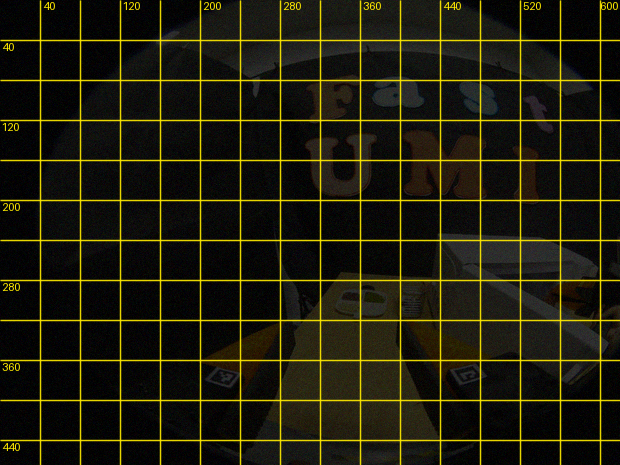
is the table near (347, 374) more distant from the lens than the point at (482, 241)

no

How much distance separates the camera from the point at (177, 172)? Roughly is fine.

~608 mm

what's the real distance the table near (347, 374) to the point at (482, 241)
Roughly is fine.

~514 mm

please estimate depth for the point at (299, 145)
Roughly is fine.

~968 mm

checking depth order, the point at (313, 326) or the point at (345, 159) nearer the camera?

the point at (313, 326)

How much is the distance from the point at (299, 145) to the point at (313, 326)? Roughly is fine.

~913 mm

